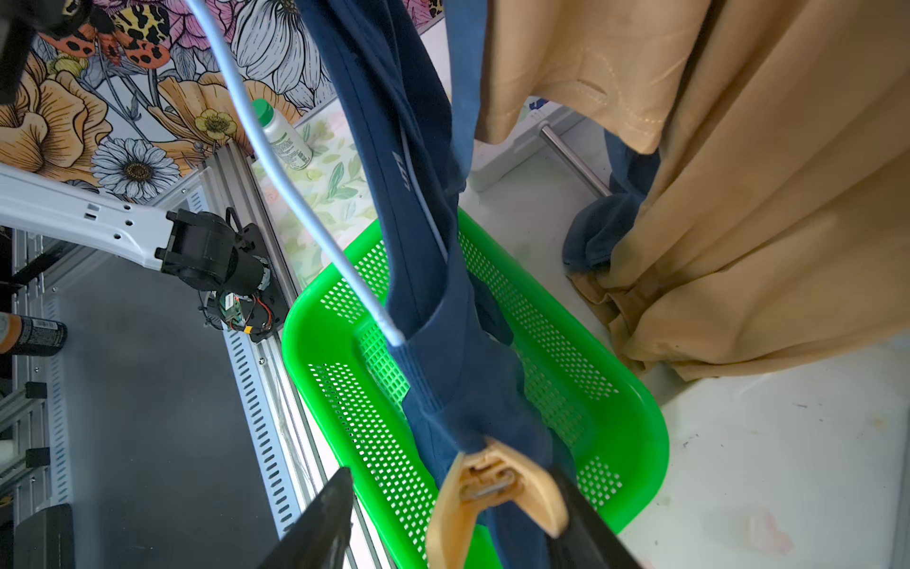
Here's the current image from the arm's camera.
<question>Gripper-to-beige clothespin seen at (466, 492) alignment offset, please. In mm, please.</question>
<answer>5 to the right; 7 down</answer>
